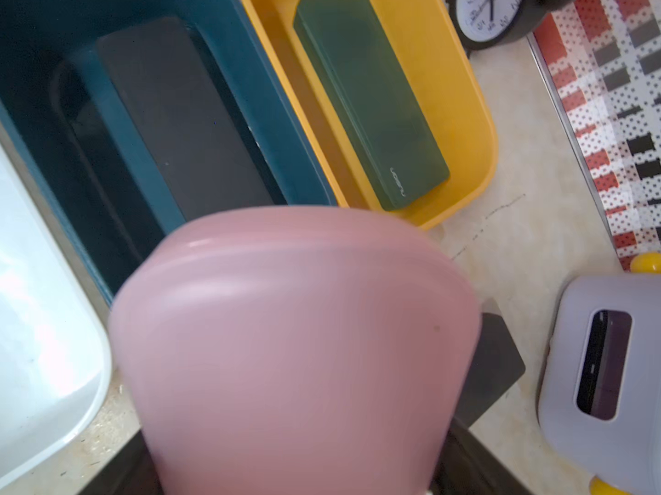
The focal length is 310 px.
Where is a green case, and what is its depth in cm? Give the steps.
Pixel: (337, 26)
Edge pixels: (335, 110), (405, 75)
Size in the image = sqrt((405 - 335)^2 + (110 - 75)^2) = 78 px
Real size: about 7.8 cm
Distance from the camera = focal length * real size / size in the image = 310 * 7.8 / 78 = 31.0 cm
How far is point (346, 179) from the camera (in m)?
0.301
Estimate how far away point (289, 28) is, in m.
0.294
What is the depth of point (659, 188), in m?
0.381
